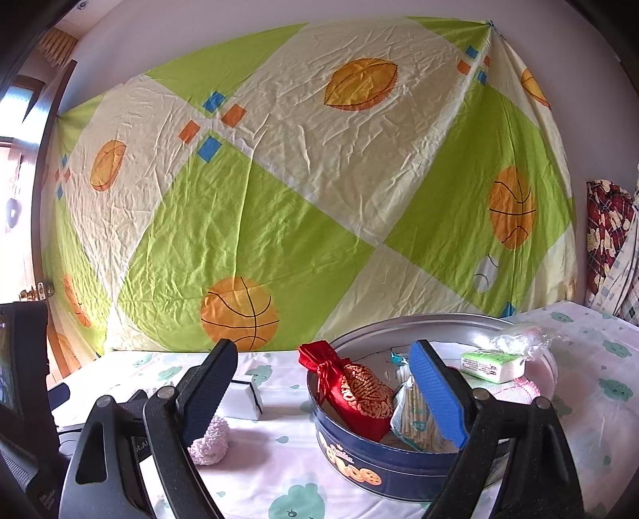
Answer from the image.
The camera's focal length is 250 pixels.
the tissue pack at 493,364 depth from viewpoint - 19.3 cm
the sponge block at 243,401 or the pink sock at 209,440 farther away - The sponge block
d_depth(the red pouch at 356,389, the round blue tin at 380,466) - 7.4 cm
pixel 207,214 distance from viewpoint - 36.9 cm
distance camera to pixel 150,337 - 43.1 cm
